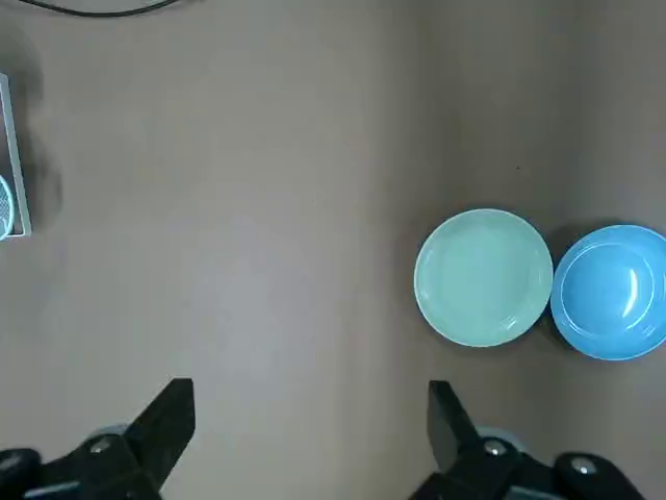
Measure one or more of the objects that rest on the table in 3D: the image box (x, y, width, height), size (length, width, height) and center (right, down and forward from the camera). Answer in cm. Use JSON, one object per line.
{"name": "mint green plate", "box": [414, 209, 139, 138], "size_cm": [19.7, 19.2, 2.4], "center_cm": [21.7, 4.1, 59.1]}

